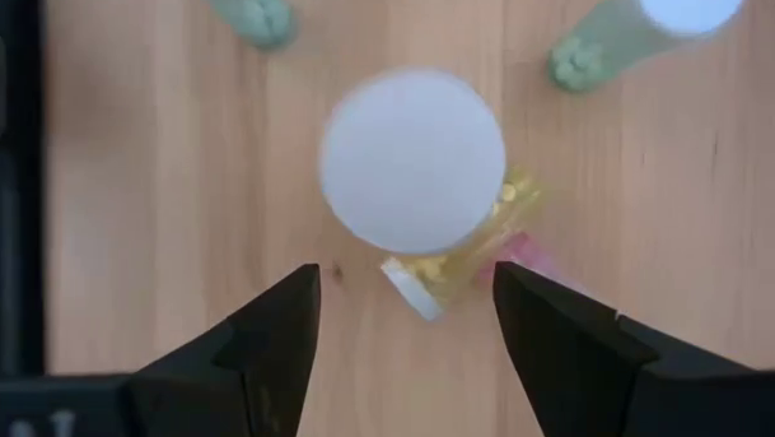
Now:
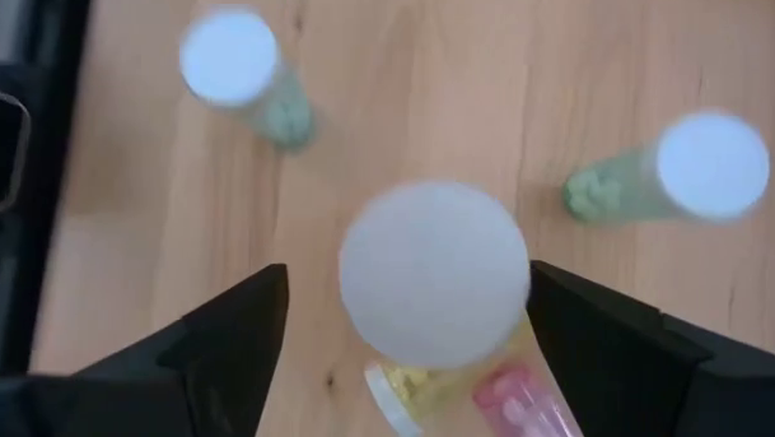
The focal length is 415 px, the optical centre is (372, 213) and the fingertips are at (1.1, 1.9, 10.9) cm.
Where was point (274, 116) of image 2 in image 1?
[252, 13]
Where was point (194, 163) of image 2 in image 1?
[176, 76]
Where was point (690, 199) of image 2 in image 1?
[672, 19]
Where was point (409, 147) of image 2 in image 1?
[390, 37]
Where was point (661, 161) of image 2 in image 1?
out of view
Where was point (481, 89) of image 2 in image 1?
out of view
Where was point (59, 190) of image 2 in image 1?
[42, 118]
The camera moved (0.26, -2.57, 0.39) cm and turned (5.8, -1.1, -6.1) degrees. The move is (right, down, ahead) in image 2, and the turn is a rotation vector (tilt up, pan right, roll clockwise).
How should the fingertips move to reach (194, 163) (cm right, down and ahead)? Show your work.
Match in image 1: (176, 76)
Lens distortion: small
With the camera's turn undone = (176, 76) rotated by (-5.8, 1.1, 6.1) degrees = (204, 103)
Parallax in y = 103 - 163 = -60 px
Pixels from centre = 103 - 213 = -110 px
Depth = (focal length * move down - pixels from centre * move ahead) / parallax = (415 * (-2.57) - (-110) * 0.39) / (-60) = (-1066.55 - (-42.9)) / (-60) = -1023.65 / (-60) = 17.1 cm
Right of the camera = (x - centre x) * depth / focal length = (194 - 372) * 17.1 / 415 = -7.3 cm
Down from the camera = (y - centre y) * depth / focal length = (163 - 213) * 17.1 / 415 = -2.1 cm
From the fingertips = (right, down, depth) - fingertips = (-7.3, -2.1, 17.1) - (1.1, 1.9, 10.9) = (-8.4, -4.0, 6.2) cm
Would closing now pinch that exact spot? no
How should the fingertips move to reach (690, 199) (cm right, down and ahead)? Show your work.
Match in image 1: (672, 19)
Lens distortion: small
With the camera's turn undone = (672, 19) rotated by (-5.8, 1.1, 6.1) degrees = (689, 98)
Parallax in y = 98 - 199 = -101 px
Pixels from centre = 98 - 213 = -115 px
Depth = (focal length * move down - pixels from centre * move ahead) / parallax = (415 * (-2.57) - (-115) * 0.39) / (-101) = (-1066.55 - (-44.85)) / (-101) = -1021.7 / (-101) = 10.1 cm
Right of the camera = (x - centre x) * depth / focal length = (690 - 372) * 10.1 / 415 = 7.7 cm
Down from the camera = (y - centre y) * depth / focal length = (199 - 213) * 10.1 / 415 = -0.3 cm
From the fingertips = (right, down, depth) - fingertips = (7.7, -0.3, 10.1) - (1.1, 1.9, 10.9) = (6.6, -2.2, -0.8) cm
Would closing now pinch that exact spot? no
